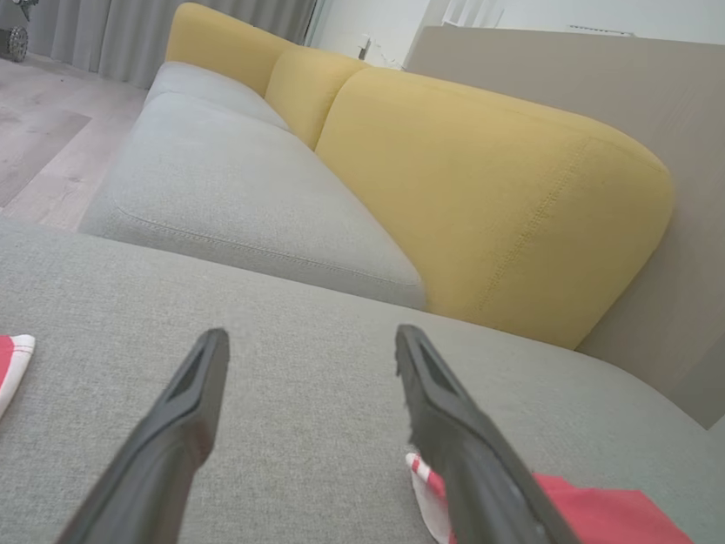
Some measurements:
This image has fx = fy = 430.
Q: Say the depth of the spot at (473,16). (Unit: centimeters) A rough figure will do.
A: 180 cm.
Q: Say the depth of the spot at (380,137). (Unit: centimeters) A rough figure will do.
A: 117 cm.
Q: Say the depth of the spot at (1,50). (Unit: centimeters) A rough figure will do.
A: 229 cm.
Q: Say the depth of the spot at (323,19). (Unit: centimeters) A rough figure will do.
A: 301 cm.
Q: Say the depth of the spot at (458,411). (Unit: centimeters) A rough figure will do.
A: 8 cm.
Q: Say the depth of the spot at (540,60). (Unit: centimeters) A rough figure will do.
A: 120 cm.
